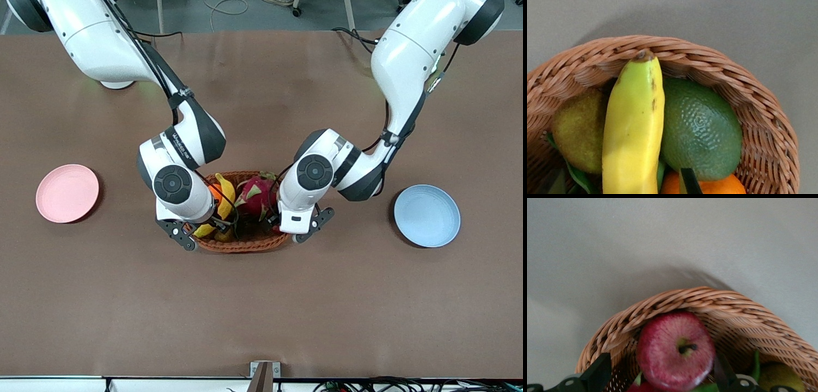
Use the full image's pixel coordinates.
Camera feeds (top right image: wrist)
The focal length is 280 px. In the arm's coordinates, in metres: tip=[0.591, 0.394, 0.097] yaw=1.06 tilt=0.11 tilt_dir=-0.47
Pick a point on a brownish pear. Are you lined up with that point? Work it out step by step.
Brownish pear: at (581, 132)
Where the gripper would land: (622, 173)
Error right in the image ≈ -0.030 m
Error up in the image ≈ 0.014 m
Image right, in the arm's axes = (cos(yaw), sin(yaw)) = (cos(1.06), sin(1.06)) = (0.489, 0.872)
Image up, in the arm's axes = (-sin(yaw), cos(yaw)) = (-0.872, 0.489)
Move = error right × image right + error up × image up = -0.030 × (0.489, 0.872) + 0.014 × (-0.872, 0.489) = (-0.027, -0.019) m
New position = tip + move = (0.591, 0.394) + (-0.027, -0.019) = (0.564, 0.375) m
Distance to move = √((-0.027)² + (-0.019)²) = 0.033 m
Lined up (within 0.02 m)? 0.033 ≥ 0.02, so no
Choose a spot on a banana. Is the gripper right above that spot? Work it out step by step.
Banana: at (634, 149)
Where the gripper would land: (622, 173)
Error right in the image ≈ 0.007 m
Error up in the image ≈ 0.016 m
Image right, in the arm's axes = (cos(yaw), sin(yaw)) = (cos(1.06), sin(1.06)) = (0.489, 0.872)
Image up, in the arm's axes = (-sin(yaw), cos(yaw)) = (-0.872, 0.489)
Move = error right × image right + error up × image up = 0.007 × (0.489, 0.872) + 0.016 × (-0.872, 0.489) = (-0.011, 0.014) m
New position = tip + move = (0.591, 0.394) + (-0.011, 0.014) = (0.580, 0.408) m
Distance to move = √((-0.011)² + 0.014²) = 0.018 m
Lined up (within 0.02 m)? 0.018 < 0.02, so yes
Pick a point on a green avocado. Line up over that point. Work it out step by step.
Green avocado: at (697, 129)
Where the gripper would land: (622, 173)
Error right in the image ≈ 0.050 m
Error up in the image ≈ 0.021 m
Image right, in the arm's axes = (cos(yaw), sin(yaw)) = (cos(1.06), sin(1.06)) = (0.489, 0.872)
Image up, in the arm's axes = (-sin(yaw), cos(yaw)) = (-0.872, 0.489)
Move = error right × image right + error up × image up = 0.050 × (0.489, 0.872) + 0.021 × (-0.872, 0.489) = (0.006, 0.054) m
New position = tip + move = (0.591, 0.394) + (0.006, 0.054) = (0.597, 0.448) m
Distance to move = √(0.006² + 0.054²) = 0.054 m
Lined up before moving (within 0.02 m)? 0.054 ≥ 0.02, so no
